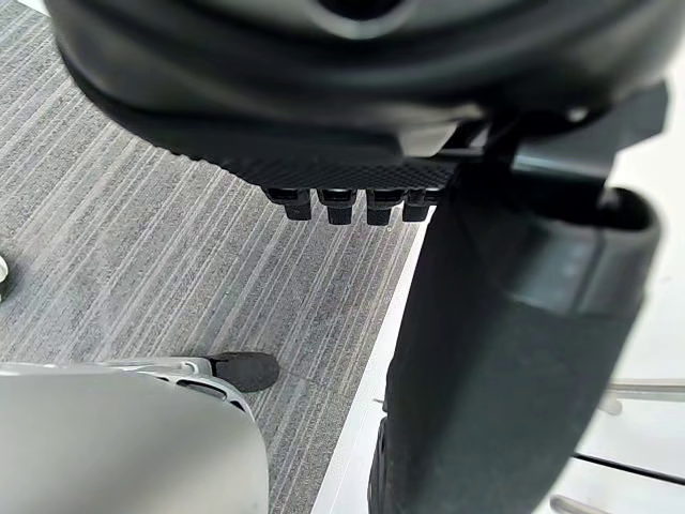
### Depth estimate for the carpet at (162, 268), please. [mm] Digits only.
582

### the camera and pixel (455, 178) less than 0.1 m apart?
Yes.

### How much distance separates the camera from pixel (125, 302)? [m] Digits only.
0.556

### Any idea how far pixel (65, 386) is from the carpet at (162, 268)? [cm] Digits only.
48.8

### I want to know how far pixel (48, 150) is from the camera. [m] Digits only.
0.574

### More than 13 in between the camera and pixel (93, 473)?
No.

